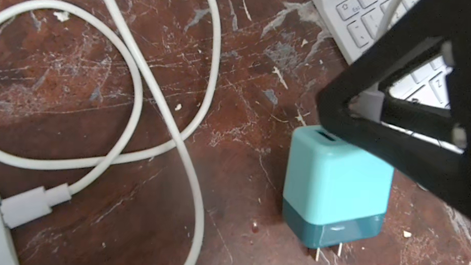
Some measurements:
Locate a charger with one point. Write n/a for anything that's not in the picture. x=332, y=189
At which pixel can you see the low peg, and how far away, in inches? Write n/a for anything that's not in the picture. n/a
